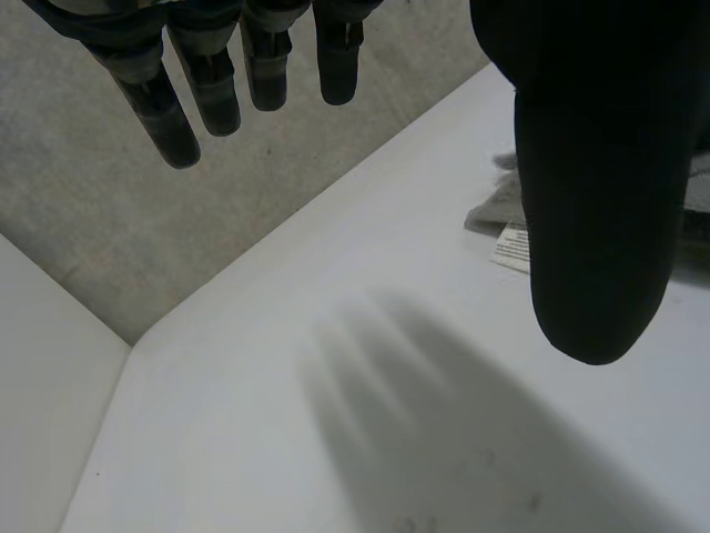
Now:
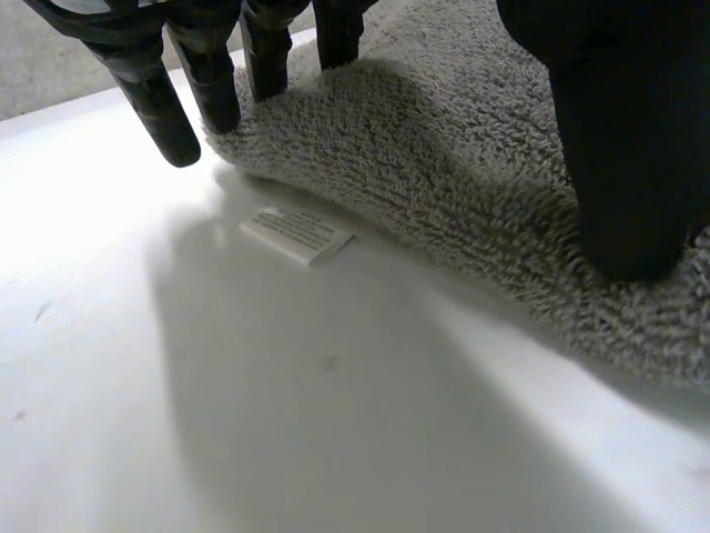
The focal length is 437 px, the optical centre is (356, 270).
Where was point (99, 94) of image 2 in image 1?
[346, 175]
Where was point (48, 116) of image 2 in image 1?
[322, 203]
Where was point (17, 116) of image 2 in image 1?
[294, 213]
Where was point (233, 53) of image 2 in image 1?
[432, 110]
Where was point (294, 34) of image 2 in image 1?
[474, 77]
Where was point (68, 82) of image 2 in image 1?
[321, 176]
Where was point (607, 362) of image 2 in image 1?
out of view
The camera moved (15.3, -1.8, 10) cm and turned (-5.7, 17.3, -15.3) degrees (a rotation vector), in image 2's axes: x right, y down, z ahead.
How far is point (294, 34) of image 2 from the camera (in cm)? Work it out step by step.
Match in image 1: (474, 77)
Lens distortion: small
Without the rotation = (474, 77) rotated by (5.7, -17.3, 15.3) degrees = (395, 56)
Parallax in x = 395 - 294 = 101 px
Pixels from centre = 395 - 356 = 39 px
Depth = (focal length × move right - pixels from centre × move ahead) / parallax = (437 × 15.3 - 39 × 10) / 101 = (6686.1 - 390) / 101 = 6296.1 / 101 = 62.3 cm
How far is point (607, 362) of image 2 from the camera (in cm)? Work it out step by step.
Match in image 1: out of view, so can't triangulate
Depth ≈ 18.5 cm
